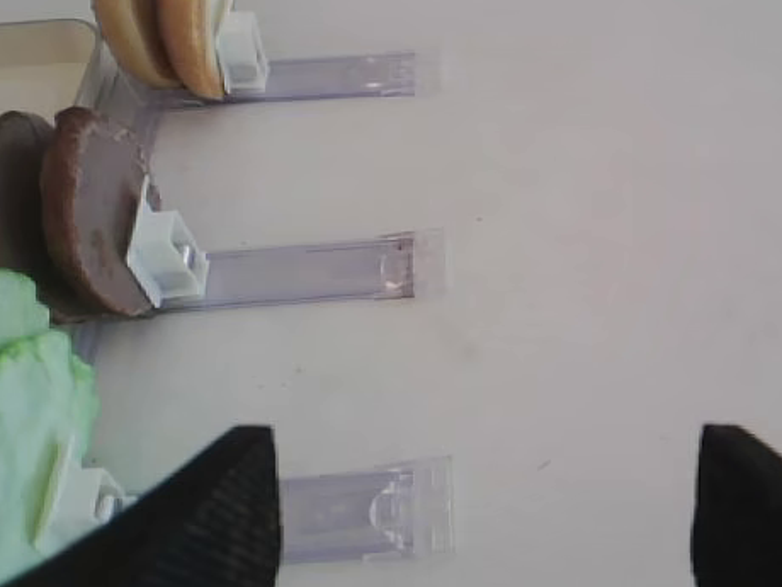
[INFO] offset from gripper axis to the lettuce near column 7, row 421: left by 15.2 cm, then down by 6.4 cm
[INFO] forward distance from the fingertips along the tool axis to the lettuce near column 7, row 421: 13.2 cm
